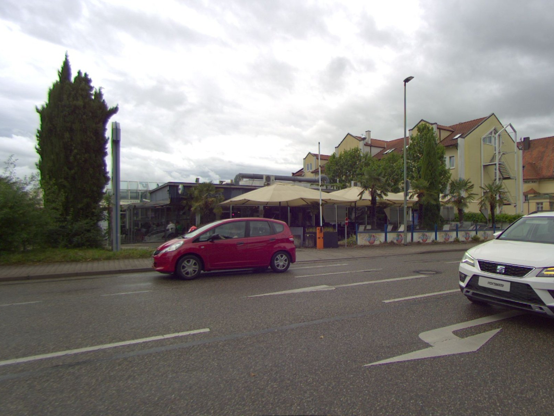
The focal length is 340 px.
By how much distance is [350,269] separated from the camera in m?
9.35

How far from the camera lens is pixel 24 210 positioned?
10824 millimetres

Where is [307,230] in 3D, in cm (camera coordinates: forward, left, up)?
(1740, -160, -110)

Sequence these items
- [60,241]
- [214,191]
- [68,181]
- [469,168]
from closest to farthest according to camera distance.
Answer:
[60,241], [68,181], [214,191], [469,168]

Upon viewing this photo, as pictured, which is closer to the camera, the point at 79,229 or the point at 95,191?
the point at 79,229

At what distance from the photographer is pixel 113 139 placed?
1308 cm

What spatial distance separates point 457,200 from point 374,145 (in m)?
33.2

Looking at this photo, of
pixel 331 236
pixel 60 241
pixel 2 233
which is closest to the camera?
pixel 2 233

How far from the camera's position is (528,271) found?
4.42m

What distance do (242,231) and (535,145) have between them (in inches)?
2858

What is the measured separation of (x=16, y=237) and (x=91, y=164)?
13.2ft

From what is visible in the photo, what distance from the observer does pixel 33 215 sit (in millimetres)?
12026

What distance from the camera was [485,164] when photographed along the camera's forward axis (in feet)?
136

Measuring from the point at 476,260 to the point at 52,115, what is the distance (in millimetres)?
14825

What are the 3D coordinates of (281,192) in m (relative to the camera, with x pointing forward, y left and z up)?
(19.14, -0.27, 0.85)

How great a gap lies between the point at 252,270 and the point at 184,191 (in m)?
16.0

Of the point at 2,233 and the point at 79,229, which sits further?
the point at 79,229

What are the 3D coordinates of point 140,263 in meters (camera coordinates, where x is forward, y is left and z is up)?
(10.51, 4.06, -1.59)

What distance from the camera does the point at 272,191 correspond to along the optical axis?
19.0 meters

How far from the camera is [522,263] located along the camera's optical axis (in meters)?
4.51

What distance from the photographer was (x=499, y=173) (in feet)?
140

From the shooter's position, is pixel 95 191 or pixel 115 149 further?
pixel 95 191

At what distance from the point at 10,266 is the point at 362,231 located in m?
13.8
